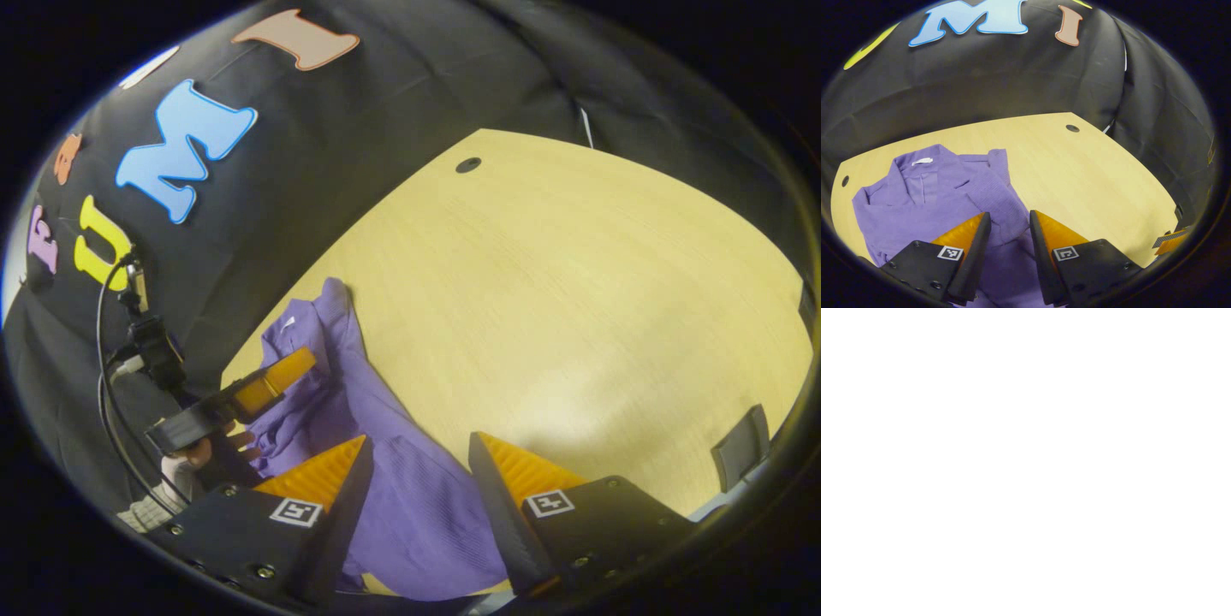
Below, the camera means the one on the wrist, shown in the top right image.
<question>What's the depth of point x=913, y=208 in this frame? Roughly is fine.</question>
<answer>about 0.16 metres</answer>
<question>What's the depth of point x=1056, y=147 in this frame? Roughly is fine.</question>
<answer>about 0.40 metres</answer>
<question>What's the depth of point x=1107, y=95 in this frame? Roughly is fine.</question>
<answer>about 0.62 metres</answer>
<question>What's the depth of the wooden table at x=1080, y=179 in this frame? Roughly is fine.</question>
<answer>about 0.30 metres</answer>
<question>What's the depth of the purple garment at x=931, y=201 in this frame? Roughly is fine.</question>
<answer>about 0.19 metres</answer>
